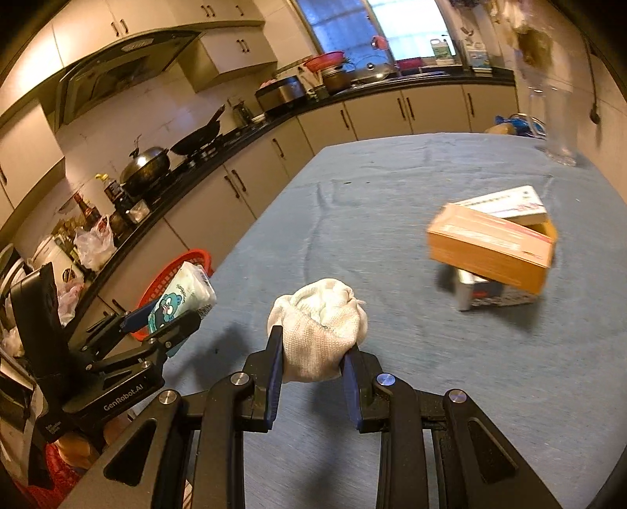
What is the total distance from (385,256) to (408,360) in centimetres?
12.0

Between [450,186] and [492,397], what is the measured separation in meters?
0.28

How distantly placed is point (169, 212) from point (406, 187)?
84.6 centimetres

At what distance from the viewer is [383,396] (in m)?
0.07

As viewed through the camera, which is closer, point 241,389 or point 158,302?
point 241,389

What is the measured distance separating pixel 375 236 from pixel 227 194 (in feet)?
3.12

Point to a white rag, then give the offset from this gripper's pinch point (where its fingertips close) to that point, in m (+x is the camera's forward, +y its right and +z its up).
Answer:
(319, 337), offset (-0.026, 0.004, 0.007)

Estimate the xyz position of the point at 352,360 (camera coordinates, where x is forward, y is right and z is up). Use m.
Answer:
(0.091, 0.017, -0.036)

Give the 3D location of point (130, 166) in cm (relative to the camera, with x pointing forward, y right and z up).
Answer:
(82.4, -84.6, 49.3)

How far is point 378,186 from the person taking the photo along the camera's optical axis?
0.35m

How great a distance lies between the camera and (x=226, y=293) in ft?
1.00

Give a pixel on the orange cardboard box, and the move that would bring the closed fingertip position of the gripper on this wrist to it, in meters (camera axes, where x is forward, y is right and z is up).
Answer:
(492, 245), offset (0.004, 0.129, 0.054)

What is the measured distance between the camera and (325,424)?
0.497 feet

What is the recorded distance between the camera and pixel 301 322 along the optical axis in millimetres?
108

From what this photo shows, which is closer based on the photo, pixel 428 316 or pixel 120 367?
pixel 120 367

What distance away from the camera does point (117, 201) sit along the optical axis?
0.73 meters

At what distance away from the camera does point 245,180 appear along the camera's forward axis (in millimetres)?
1122

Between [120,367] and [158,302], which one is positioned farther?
[158,302]

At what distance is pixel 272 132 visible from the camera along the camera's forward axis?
4.066 ft
